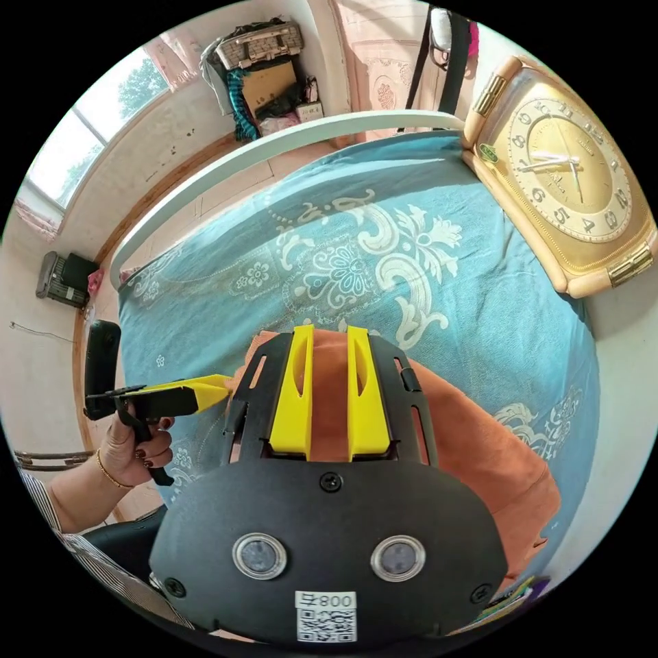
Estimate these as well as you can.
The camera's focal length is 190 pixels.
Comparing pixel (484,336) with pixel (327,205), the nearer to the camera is pixel (484,336).
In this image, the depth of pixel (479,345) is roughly 0.279 meters.
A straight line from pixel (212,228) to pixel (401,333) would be 0.502 meters long.
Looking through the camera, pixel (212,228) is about 0.390 meters away.
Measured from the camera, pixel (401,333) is 0.303 meters away.
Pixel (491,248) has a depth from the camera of 0.296 meters.
